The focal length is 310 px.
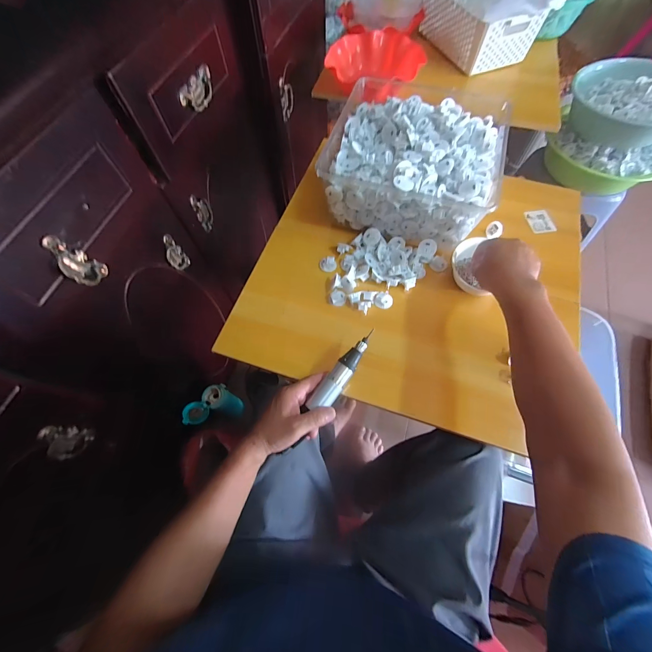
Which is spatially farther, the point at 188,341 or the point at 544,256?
the point at 188,341

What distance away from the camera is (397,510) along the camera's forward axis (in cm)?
52.0

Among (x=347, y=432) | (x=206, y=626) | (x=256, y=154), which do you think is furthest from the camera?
(x=347, y=432)

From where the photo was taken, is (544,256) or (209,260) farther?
(209,260)

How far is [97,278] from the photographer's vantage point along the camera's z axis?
421 millimetres

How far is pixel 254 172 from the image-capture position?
2.493 ft

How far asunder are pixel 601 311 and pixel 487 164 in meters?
0.864

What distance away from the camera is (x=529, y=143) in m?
1.162

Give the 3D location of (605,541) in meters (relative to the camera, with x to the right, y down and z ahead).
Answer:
(0.206, 0.159, 0.226)

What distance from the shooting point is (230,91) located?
22.94 inches

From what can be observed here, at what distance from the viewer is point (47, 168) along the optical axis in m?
0.341

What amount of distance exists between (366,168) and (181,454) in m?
0.737

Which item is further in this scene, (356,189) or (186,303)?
(186,303)

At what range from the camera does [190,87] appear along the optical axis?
48.5 cm

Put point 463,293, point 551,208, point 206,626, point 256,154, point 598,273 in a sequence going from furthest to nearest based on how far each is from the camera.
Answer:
point 598,273
point 256,154
point 551,208
point 463,293
point 206,626

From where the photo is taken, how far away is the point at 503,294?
1.348 feet

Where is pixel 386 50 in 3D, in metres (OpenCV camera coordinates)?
(0.149, -0.675, 0.751)

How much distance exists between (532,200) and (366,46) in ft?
1.796

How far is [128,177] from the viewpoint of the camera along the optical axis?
1.453ft

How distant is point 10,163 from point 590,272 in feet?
4.977

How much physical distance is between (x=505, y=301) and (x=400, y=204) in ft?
0.786

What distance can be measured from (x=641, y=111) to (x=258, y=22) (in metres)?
0.912

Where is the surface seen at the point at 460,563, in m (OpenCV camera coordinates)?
(0.188, 0.332, 0.427)
